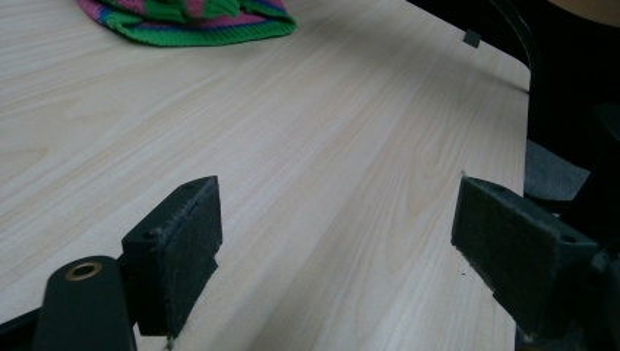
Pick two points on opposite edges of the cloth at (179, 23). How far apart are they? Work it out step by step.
Real span ≈ 15.2 cm
Edges: (100, 23), (294, 23)
Span in the image = 294 - 100 = 194 px
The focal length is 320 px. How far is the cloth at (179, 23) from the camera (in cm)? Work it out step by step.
Distance from the camera = focal length * real span / span in the image = 320 * 15.2 / 194 = 25.1 cm
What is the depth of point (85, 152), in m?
0.154
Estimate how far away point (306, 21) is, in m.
0.311
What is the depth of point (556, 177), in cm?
149.3
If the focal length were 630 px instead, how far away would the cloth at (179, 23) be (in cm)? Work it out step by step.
Distance from the camera = focal length * real span / span in the image = 630 * 15.2 / 194 = 49.4 cm
